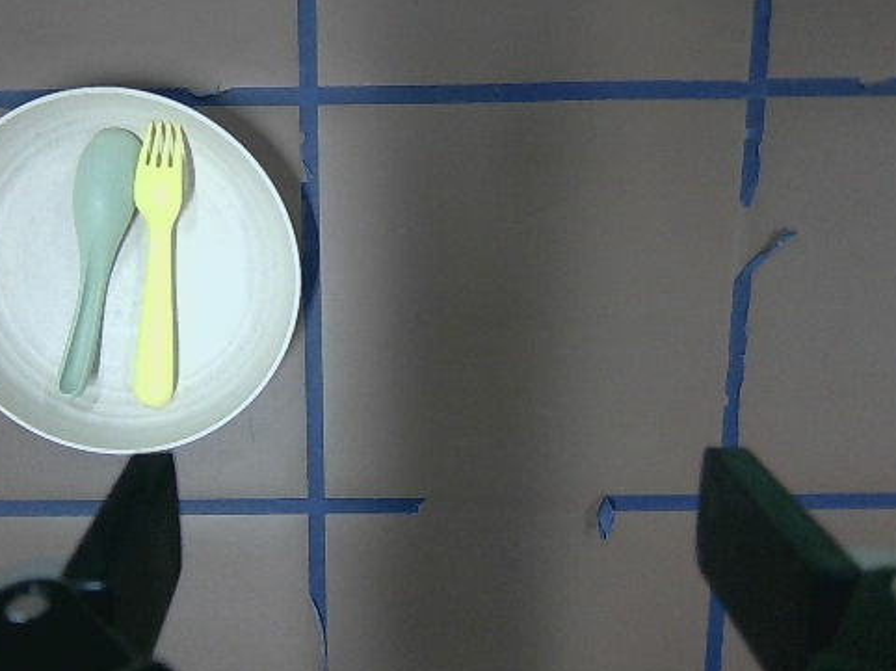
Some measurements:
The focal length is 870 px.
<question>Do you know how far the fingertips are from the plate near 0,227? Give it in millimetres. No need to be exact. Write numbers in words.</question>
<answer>three hundred ninety-six millimetres</answer>
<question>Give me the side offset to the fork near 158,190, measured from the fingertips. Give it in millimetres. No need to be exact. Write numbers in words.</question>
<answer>one hundred thirty-three millimetres left</answer>
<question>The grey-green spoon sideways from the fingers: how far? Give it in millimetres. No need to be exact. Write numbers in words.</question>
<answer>one hundred sixty-three millimetres left</answer>
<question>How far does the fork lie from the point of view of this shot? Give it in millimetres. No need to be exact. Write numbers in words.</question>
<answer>four hundred sixty-one millimetres</answer>
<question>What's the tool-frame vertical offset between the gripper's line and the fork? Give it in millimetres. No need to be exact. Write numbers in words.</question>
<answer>thirteen millimetres up</answer>
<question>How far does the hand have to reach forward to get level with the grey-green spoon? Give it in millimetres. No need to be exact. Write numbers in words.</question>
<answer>three hundred ten millimetres</answer>
